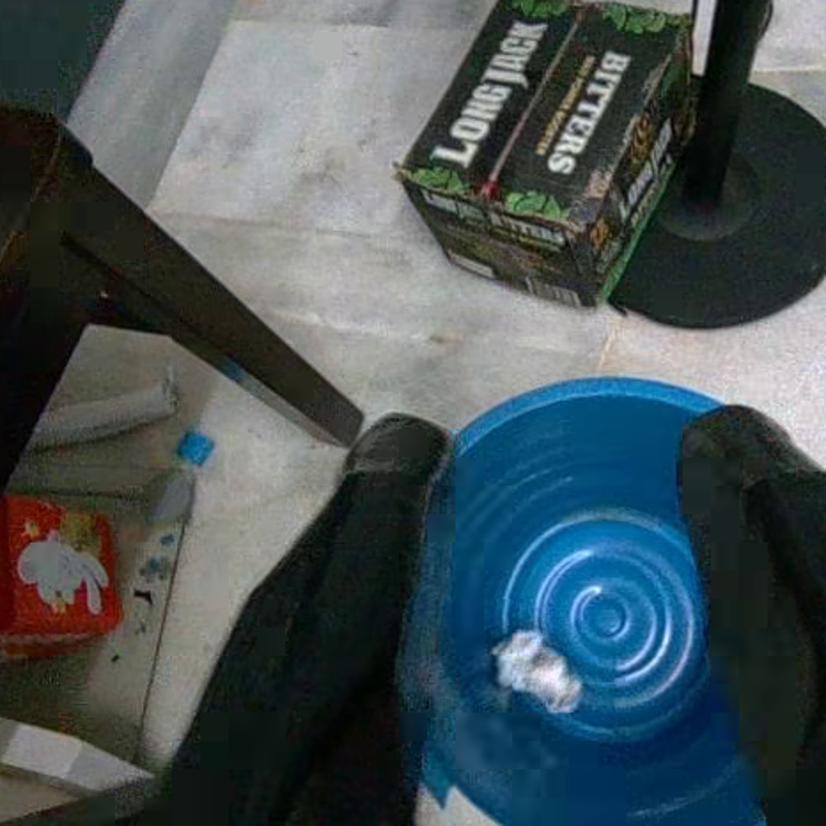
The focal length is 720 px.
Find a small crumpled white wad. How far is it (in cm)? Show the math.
Location: (536, 670)
Edges: (501, 641), (571, 711)
Apparent size = √((571 − 501)² + (711 − 641)²) = 99 px
True size ≈ 7.9 cm
Depth = focal length × true size / apparent size = 720 × 7.9 / 99 = 57.5 cm
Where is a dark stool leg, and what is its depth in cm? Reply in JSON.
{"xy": [174, 312], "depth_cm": 41.4}
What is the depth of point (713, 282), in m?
0.676
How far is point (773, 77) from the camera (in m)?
0.750
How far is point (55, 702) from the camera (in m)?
0.649
